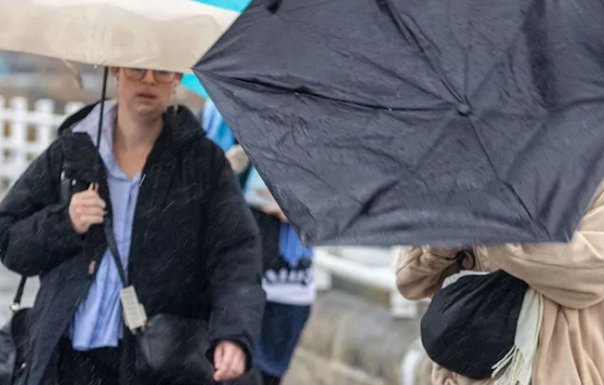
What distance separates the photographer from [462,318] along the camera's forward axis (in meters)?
8.56

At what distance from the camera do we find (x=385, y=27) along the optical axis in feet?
27.1

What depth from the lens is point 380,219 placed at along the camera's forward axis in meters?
7.65

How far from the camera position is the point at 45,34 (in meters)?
10.5

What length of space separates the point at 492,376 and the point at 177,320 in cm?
187

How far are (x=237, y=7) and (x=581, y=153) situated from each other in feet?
20.0

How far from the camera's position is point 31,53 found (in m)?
10.3

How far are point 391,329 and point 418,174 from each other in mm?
11102

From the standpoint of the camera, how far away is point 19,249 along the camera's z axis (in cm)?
1031

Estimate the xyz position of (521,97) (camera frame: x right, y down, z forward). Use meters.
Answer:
(0.44, -0.19, 8.06)

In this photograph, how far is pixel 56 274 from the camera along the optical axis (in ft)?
34.0

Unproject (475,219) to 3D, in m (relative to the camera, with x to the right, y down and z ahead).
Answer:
(0.33, 0.05, 7.67)

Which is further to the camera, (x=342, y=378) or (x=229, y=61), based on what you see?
(x=342, y=378)

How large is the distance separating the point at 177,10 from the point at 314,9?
102 inches

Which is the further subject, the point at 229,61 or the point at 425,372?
the point at 425,372

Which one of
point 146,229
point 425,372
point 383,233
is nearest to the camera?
point 383,233

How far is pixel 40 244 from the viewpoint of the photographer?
403 inches

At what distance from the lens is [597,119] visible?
26.2 ft

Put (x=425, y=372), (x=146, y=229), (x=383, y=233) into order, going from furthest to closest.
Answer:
(x=425, y=372), (x=146, y=229), (x=383, y=233)

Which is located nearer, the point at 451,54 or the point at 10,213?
the point at 451,54

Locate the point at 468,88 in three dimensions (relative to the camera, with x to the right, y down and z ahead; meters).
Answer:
(0.33, -0.21, 8.02)

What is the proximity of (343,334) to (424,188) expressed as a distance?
12.1 meters

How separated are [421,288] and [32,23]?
6.33 ft
